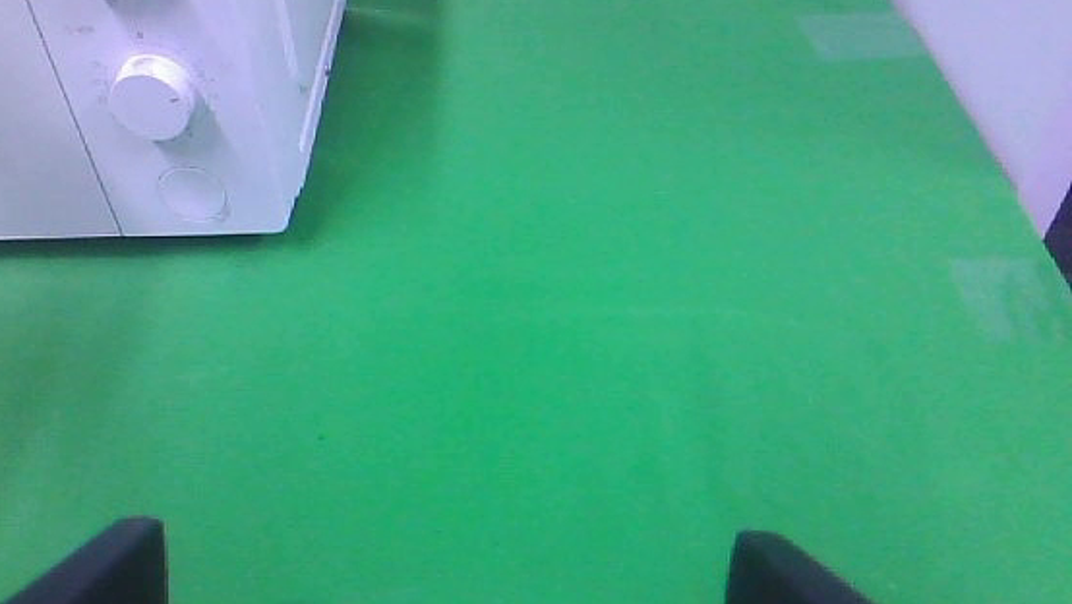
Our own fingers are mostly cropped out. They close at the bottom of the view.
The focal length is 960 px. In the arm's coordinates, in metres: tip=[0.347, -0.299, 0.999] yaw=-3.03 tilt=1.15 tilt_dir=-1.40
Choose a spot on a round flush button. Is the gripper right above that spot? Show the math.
Round flush button: pixel (192, 192)
Spot straight below the gripper: below the picture
Gap right in the picture ≈ -0.154 m
Gap up in the picture ≈ 0.349 m
Picture right, in the arm's axes = (cos(yaw), sin(yaw)) = (cos(-3.03), sin(-3.03)) = (-0.994, -0.111)
Picture up, in the arm's axes = (-sin(yaw), cos(yaw)) = (0.111, -0.994)
Move = gap right * picture right + gap up * picture up = -0.154 * (-0.994, -0.111) + 0.349 * (0.111, -0.994) = (0.192, -0.330) m
Goal = tip + move = (0.347, -0.299) + (0.192, -0.330) = (0.539, -0.629) m
Distance to move = sqrt(0.192^2 + (-0.330)^2) = 0.382 m
Lined up (within 0.02 m)? 0.382 >= 0.02, so no
